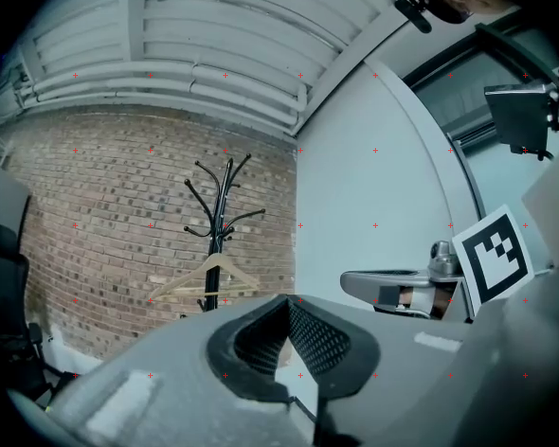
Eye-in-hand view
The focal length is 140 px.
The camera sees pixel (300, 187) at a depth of 125.4 cm.
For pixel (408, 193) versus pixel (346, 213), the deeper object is pixel (346, 213).
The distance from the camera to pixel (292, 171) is 134.2 cm.
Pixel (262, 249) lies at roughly 104.5 cm from the camera.
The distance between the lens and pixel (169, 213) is 82.2 cm.
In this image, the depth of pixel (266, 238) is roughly 108.3 cm.
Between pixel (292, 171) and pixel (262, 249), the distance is 79.7 cm.
